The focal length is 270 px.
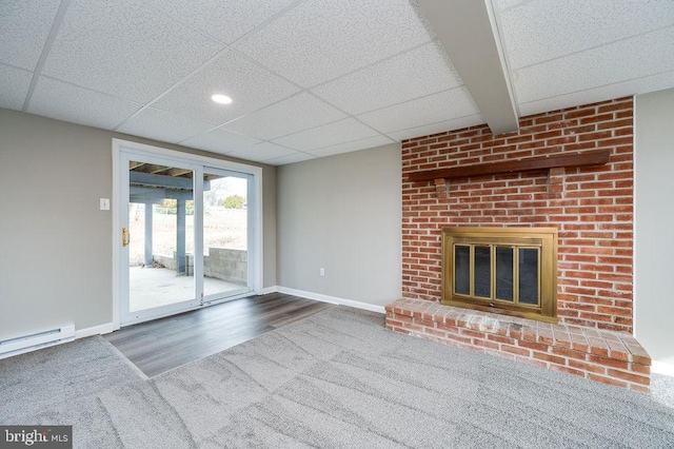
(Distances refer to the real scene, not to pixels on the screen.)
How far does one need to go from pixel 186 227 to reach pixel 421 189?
3216 mm

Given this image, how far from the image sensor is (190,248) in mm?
3873

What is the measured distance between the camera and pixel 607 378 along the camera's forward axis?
2.01 m

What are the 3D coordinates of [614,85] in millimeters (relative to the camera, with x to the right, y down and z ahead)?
(2151, -1074, 2121)

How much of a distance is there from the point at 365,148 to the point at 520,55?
7.25 ft

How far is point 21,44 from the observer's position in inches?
63.2

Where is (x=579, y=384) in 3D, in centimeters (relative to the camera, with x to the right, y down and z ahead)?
(178, 117, 201)

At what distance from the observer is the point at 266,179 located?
4.80m

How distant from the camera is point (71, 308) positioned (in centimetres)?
282

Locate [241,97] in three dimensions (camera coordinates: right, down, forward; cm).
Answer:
(-80, -106, 229)

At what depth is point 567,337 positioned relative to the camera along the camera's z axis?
2.21 meters

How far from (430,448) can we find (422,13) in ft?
7.43

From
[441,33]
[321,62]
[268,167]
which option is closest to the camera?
[441,33]

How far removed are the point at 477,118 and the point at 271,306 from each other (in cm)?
351

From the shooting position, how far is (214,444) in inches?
57.8

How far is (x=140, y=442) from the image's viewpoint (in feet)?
4.85

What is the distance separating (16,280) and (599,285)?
5269 millimetres

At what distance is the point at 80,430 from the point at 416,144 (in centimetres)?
375

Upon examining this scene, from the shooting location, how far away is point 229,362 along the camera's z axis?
2352 millimetres

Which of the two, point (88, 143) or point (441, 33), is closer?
point (441, 33)

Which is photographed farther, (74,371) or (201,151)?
(201,151)

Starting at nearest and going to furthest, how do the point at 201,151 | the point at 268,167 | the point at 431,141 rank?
the point at 431,141 < the point at 201,151 < the point at 268,167

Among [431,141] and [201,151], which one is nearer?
[431,141]
